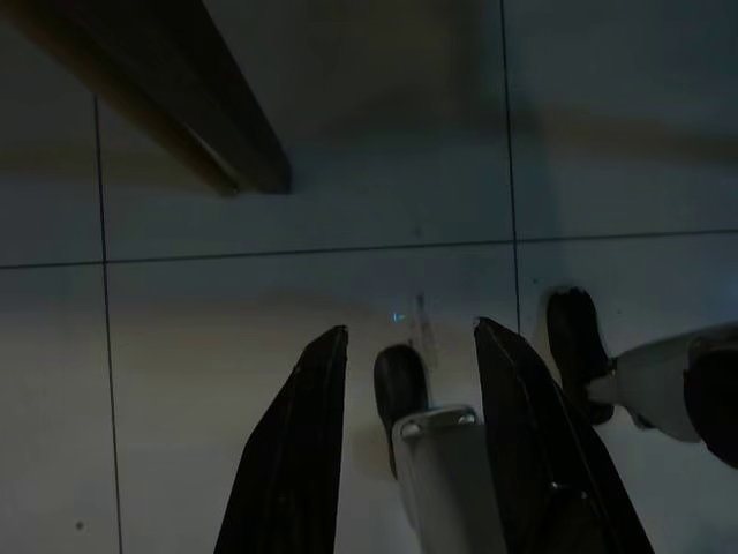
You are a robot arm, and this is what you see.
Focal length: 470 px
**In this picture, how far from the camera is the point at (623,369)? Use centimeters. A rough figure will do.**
Approximately 51 cm.

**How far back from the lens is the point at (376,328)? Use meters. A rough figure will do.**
Approximately 0.65 m.

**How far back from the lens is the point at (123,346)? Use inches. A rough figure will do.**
Approximately 25 in.

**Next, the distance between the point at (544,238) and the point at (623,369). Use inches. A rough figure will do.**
Approximately 9 in.

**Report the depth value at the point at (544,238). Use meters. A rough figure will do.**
Approximately 0.67 m.

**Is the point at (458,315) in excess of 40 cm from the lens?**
Yes.

